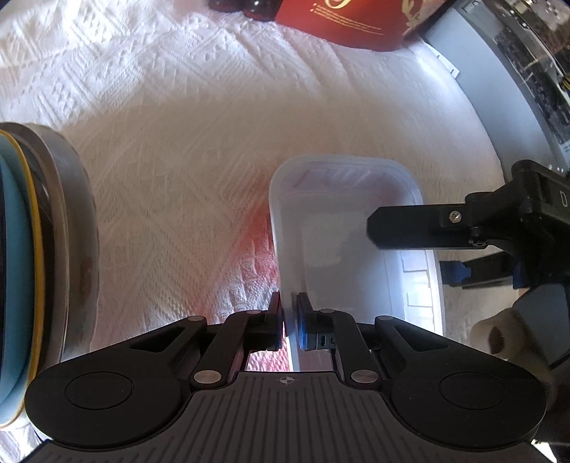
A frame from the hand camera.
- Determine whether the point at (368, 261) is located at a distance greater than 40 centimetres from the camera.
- no
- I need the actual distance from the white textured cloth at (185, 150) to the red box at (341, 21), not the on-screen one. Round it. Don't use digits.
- twenty-three centimetres
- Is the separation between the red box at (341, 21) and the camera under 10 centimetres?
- no
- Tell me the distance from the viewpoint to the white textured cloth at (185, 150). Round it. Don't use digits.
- seventeen centimetres
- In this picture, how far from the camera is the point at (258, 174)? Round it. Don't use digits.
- eighteen centimetres
